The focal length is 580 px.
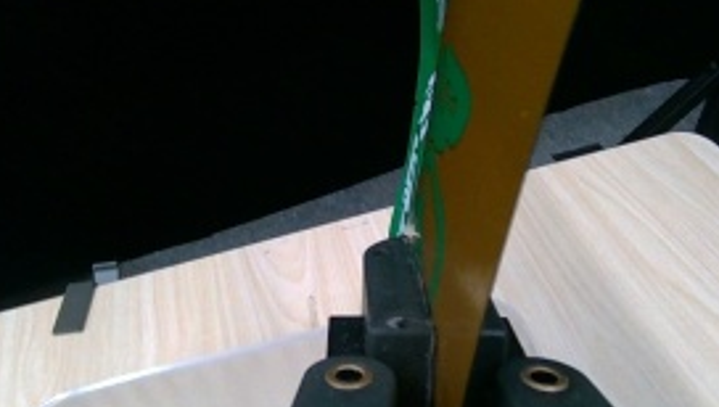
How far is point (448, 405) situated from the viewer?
0.073m

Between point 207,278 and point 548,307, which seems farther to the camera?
point 207,278

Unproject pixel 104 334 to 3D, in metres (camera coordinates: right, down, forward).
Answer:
(-0.177, 0.091, 0.391)

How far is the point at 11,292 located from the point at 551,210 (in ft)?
3.144

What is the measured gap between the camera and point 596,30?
3.516 ft

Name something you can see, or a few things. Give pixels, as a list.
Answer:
- packet (479,122)

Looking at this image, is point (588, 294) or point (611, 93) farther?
point (611, 93)

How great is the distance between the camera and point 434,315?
8.0 cm

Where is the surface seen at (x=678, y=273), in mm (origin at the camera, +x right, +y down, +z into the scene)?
(214, 47, 384)

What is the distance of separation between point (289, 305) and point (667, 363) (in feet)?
0.789

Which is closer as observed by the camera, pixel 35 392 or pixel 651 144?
pixel 35 392

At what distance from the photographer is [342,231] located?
1.438 feet

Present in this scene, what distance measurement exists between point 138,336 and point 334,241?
0.153m

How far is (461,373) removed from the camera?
7.0 cm

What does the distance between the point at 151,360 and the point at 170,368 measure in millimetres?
126

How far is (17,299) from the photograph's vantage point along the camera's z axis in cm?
101.5

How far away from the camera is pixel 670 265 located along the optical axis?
38.9 centimetres

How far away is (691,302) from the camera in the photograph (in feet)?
1.203
